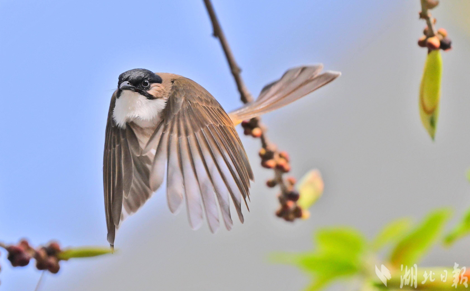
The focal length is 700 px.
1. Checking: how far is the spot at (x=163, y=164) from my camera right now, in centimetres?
40.1cm.
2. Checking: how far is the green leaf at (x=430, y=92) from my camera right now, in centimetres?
35.3cm.
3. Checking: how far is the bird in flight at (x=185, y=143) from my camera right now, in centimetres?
40.9cm.
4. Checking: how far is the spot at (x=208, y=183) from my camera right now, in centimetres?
38.9cm.
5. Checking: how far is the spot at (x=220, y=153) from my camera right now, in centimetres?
41.1cm.
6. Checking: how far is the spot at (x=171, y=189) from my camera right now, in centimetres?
38.0cm.
